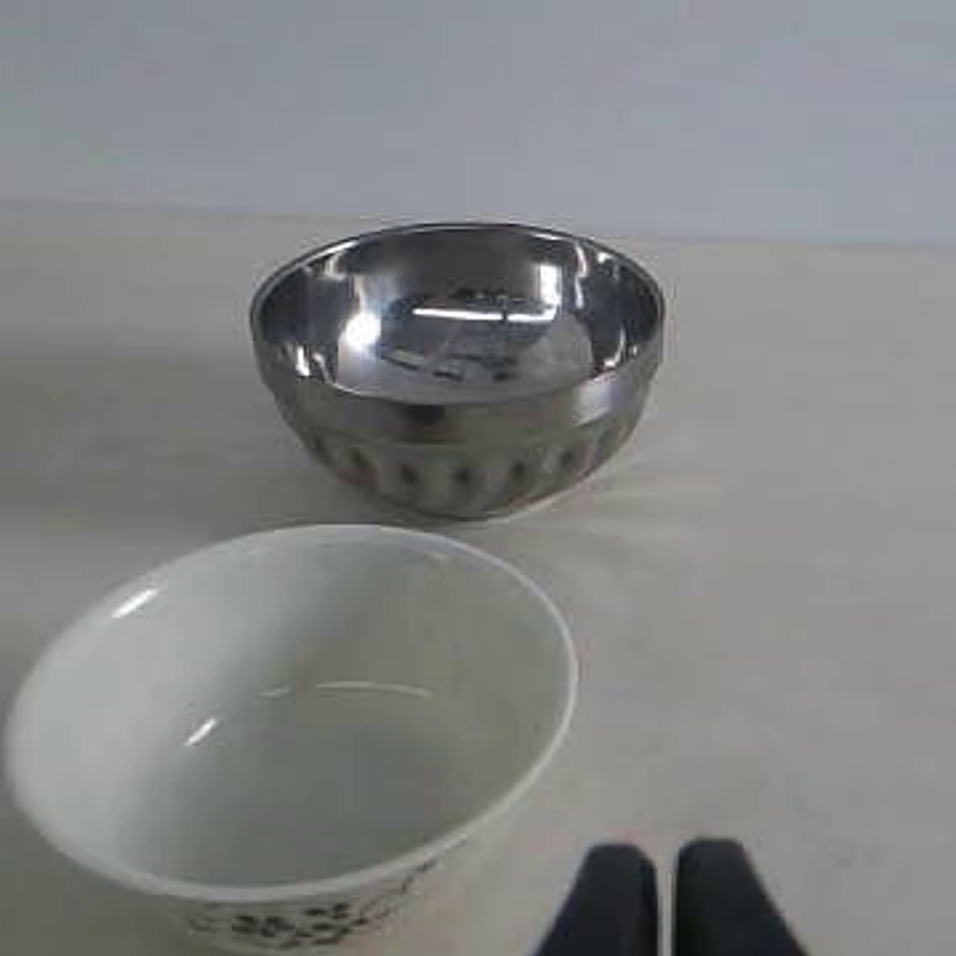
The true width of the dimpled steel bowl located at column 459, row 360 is 5.0 inches.
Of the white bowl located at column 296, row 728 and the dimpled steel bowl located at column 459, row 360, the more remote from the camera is the dimpled steel bowl.
